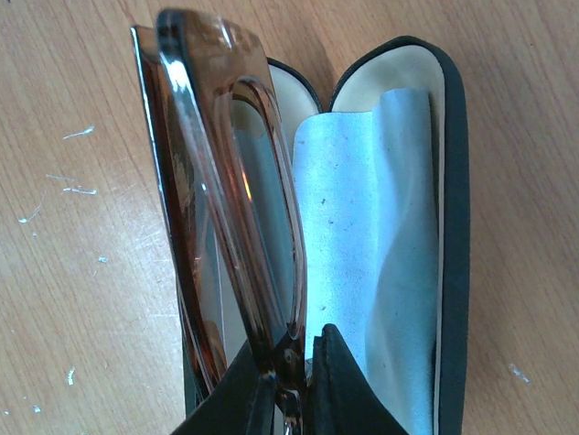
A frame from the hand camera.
### Between the open black case at x=451, y=181 and pixel x=477, y=99, how much farther out is the latter?
Options: 0.110 m | 0.043 m | 0.068 m
0.043 m

### Between the sunglasses at x=236, y=200 and the pale blue cloth at x=371, y=227, how much farther out is the latter?
Options: 0.136 m | 0.078 m
0.078 m

### Between pixel x=516, y=198 and pixel x=23, y=31, how much farther out is the latter?
Options: 0.044 m | 0.023 m | 0.150 m | 0.081 m
0.044 m

### Between pixel x=562, y=363 and pixel x=45, y=273, how much farther out is the latter?
Options: 0.027 m | 0.049 m | 0.008 m | 0.014 m
0.049 m

### Give the depth of pixel x=358, y=267 relative to the camera.
Options: 0.027 m | 0.048 m | 0.083 m | 0.147 m
0.147 m

### What's the depth of pixel x=337, y=17 in this frame?
Options: 0.067 m | 0.102 m | 0.155 m
0.155 m

